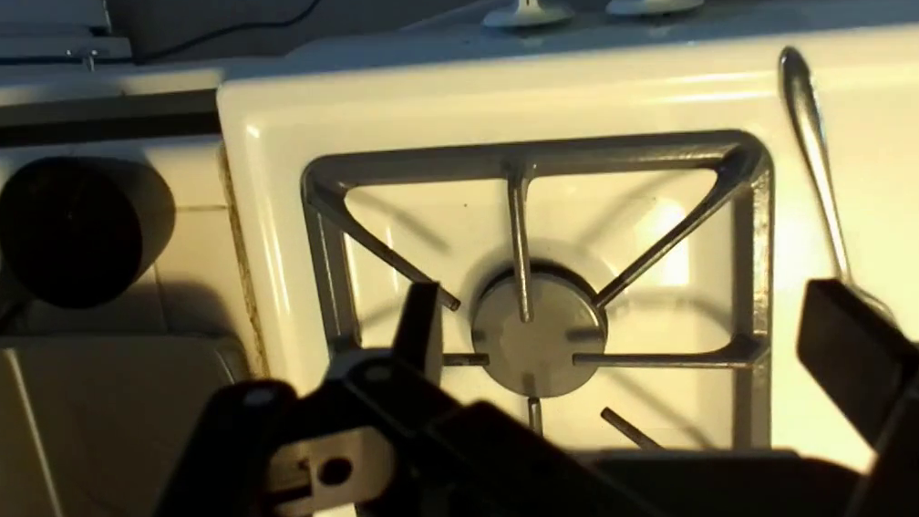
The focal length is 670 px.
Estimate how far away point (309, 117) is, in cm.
38.0
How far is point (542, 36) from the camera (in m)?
0.38
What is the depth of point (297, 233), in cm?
40.3
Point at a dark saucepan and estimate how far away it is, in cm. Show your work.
Pixel: (76, 232)
Edges: (37, 161), (76, 308)
Span in pixels = √((76 - 37)² + (308 - 161)²) = 152 px
True span ≈ 8.7 cm
Distance from the camera = focal length · true span / span in pixels = 670 · 8.7 / 152 = 38.3 cm
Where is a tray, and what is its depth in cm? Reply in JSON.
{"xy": [95, 429], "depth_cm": 46.1}
